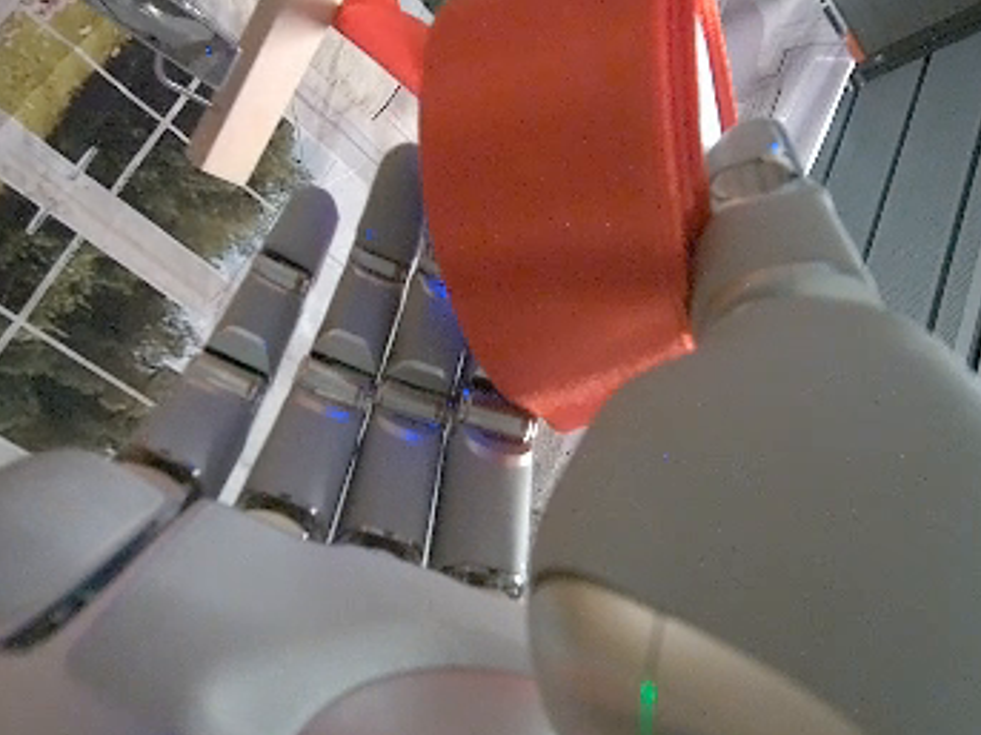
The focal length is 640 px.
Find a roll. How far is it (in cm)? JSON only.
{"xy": [573, 175], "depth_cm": 9.4}
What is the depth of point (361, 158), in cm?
62.5
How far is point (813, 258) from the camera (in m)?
0.079
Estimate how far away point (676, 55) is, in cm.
9.0
